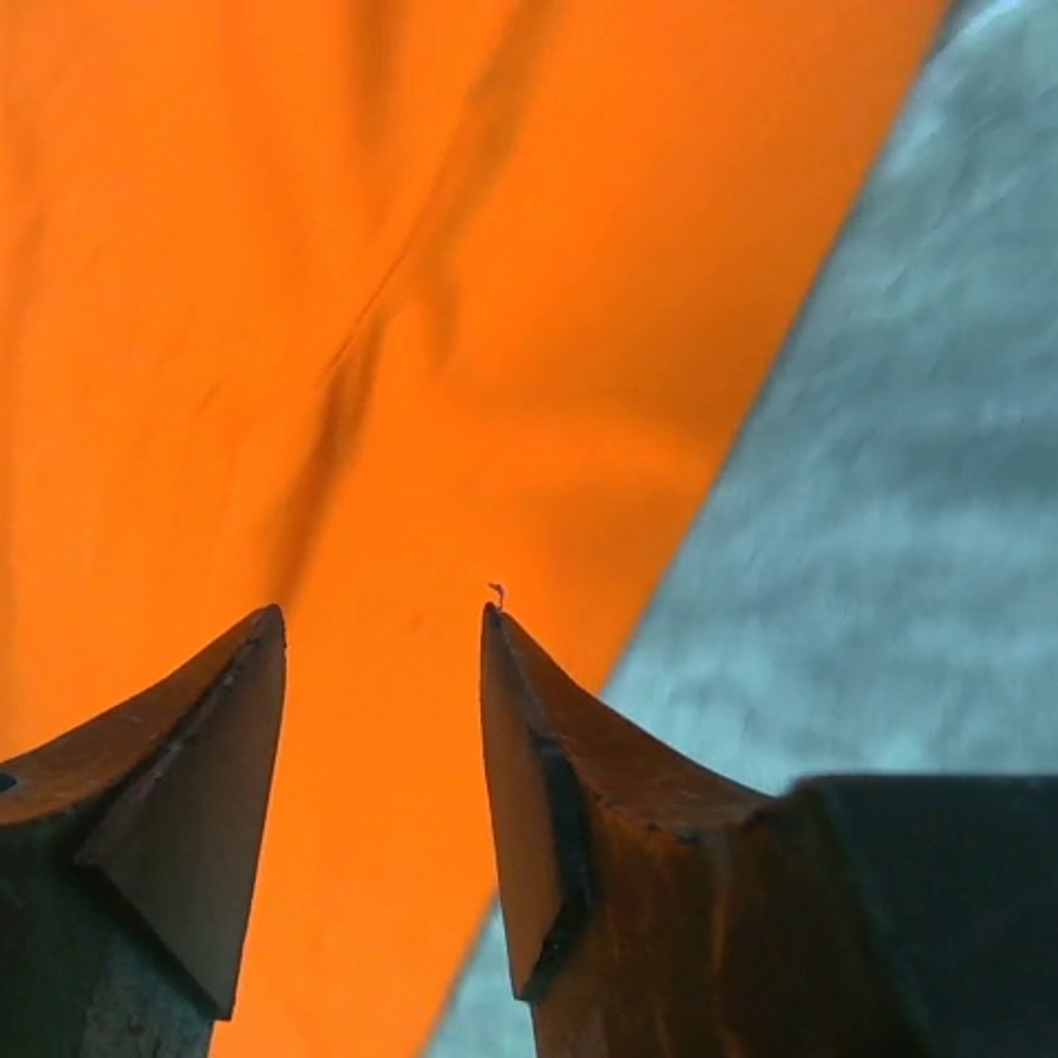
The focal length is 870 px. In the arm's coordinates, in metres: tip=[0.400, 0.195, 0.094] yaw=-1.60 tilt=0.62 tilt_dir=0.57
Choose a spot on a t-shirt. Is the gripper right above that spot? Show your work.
T-shirt: at (349, 287)
Where the gripper would land: (497, 504)
Error right in the image ≈ -0.038 m
Error up in the image ≈ 0.049 m
Image right, in the arm's axes = (cos(yaw), sin(yaw)) = (cos(-1.60), sin(-1.60)) = (-0.029, -1.000)
Image up, in the arm's axes = (-sin(yaw), cos(yaw)) = (1.000, -0.029)
Move = error right × image right + error up × image up = -0.038 × (-0.029, -1.000) + 0.049 × (1.000, -0.029) = (0.050, 0.037) m
New position = tip + move = (0.400, 0.195) + (0.050, 0.037) = (0.450, 0.232) m
Length of the move = √(0.050² + 0.037²) = 0.062 m
Lined up (within 0.02 m)? 0.062 ≥ 0.02, so no
